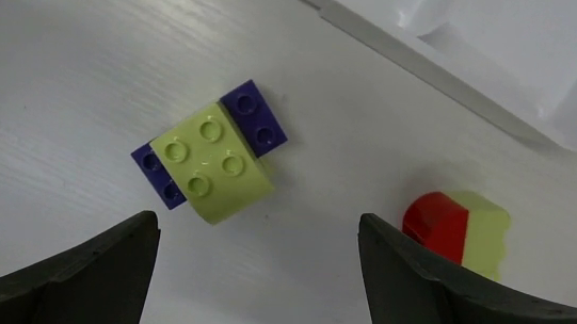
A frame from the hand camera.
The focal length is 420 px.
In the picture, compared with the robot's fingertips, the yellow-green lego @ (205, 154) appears higher.
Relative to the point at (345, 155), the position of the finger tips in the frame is lower.
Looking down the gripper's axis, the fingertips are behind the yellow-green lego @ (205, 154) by 0.030 metres.
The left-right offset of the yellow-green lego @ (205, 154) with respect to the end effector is 0.021 metres to the left.
